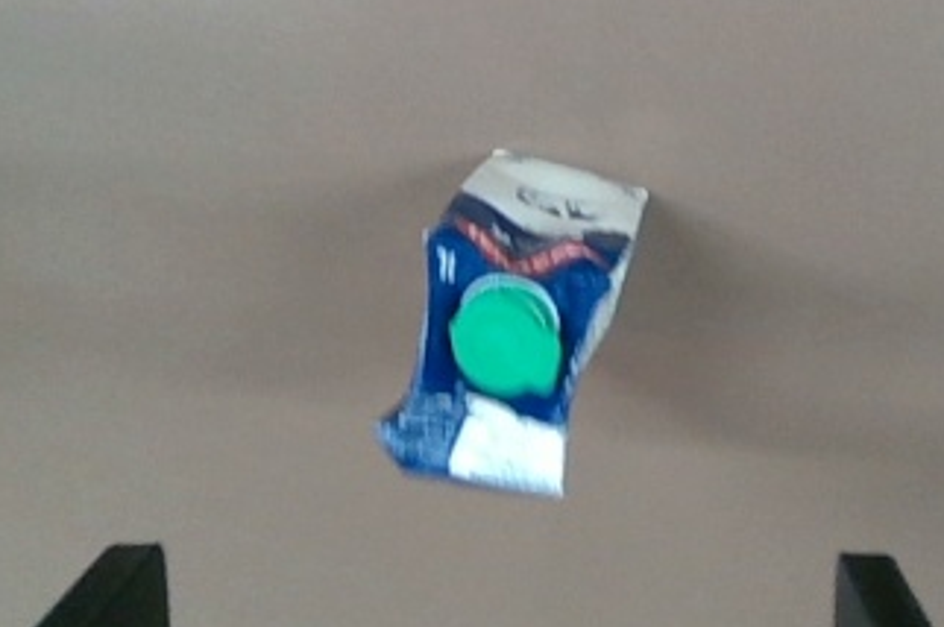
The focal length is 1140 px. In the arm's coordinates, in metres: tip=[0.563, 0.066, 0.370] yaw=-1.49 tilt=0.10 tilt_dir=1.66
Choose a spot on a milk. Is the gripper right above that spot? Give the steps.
Milk: at (511, 329)
Going straight down, the gripper lands at: (617, 268)
Error right in the picture: about -0.028 m
Error up in the picture: about -0.008 m
Picture right, in the arm's axes = (cos(yaw), sin(yaw)) = (cos(-1.49), sin(-1.49)) = (0.081, -0.997)
Picture up, in the arm's axes = (-sin(yaw), cos(yaw)) = (0.997, 0.081)
Move = error right * picture right + error up * picture up = -0.028 * (0.081, -0.997) + (-0.008) * (0.997, 0.081) = (-0.010, 0.027) m
Target = tip + move = (0.563, 0.066) + (-0.010, 0.027) = (0.553, 0.093) m
Distance to move = sqrt((-0.010)^2 + 0.027^2) = 0.029 m
Lined up (within 0.02 m)? 0.029 >= 0.02, so no
